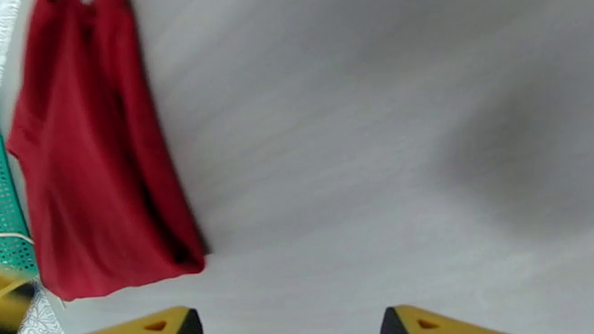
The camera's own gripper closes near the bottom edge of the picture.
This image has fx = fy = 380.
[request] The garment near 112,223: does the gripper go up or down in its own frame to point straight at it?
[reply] down
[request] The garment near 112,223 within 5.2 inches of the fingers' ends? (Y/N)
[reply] N
